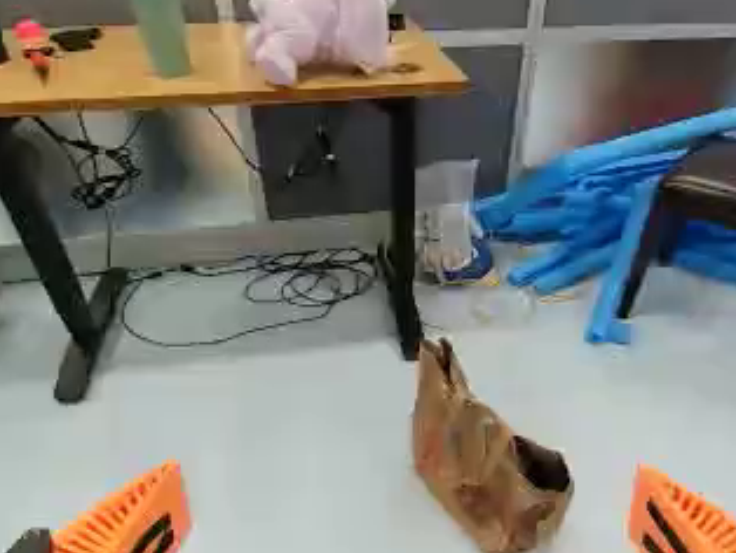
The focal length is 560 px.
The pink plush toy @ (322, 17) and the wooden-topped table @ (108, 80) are 41 cm apart.
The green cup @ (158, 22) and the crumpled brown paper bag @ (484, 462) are 98 cm apart.
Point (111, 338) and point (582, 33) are 167 cm apart.
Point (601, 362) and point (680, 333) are 30 cm apart.
